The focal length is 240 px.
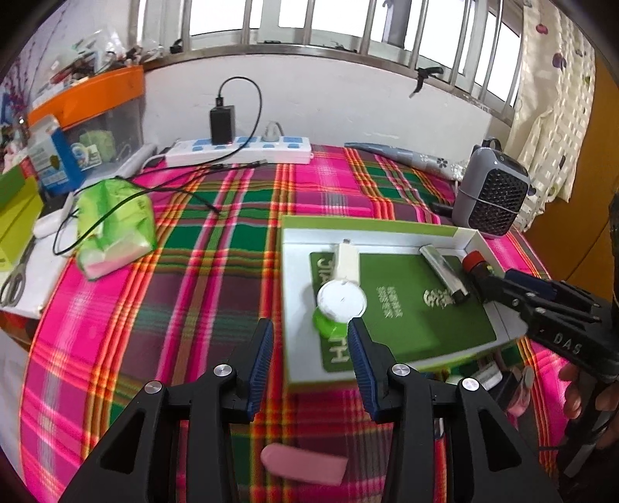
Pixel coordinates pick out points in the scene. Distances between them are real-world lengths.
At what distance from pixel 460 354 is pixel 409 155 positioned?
1.282ft

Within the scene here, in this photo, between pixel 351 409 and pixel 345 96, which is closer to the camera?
pixel 351 409

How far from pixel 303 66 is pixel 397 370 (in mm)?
583

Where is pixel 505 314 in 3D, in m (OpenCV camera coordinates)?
(0.217, 0.056, 0.192)

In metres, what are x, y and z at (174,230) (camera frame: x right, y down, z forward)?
(-0.152, -0.038, 0.237)

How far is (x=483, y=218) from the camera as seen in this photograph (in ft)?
0.865

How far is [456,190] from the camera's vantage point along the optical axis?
39.1cm

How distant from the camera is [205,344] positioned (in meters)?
0.160

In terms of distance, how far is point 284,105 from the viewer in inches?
18.48

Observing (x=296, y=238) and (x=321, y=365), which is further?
(x=296, y=238)

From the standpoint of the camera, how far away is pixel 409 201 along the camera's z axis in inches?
12.85

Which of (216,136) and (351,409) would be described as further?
(216,136)

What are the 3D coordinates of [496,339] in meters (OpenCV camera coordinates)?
(0.194, 0.079, 0.181)

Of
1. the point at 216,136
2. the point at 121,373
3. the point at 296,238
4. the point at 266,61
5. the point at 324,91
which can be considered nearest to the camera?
the point at 121,373

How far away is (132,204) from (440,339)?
0.341m

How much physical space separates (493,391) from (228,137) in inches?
18.76

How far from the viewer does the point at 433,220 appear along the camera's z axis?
30.1 cm

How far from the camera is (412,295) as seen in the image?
0.685 feet

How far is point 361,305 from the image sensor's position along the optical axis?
0.522ft

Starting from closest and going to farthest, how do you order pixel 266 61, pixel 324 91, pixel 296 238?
pixel 296 238, pixel 266 61, pixel 324 91

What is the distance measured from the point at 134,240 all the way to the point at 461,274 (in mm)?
350

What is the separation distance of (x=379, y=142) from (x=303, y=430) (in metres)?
0.646

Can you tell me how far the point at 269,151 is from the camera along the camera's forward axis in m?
0.352
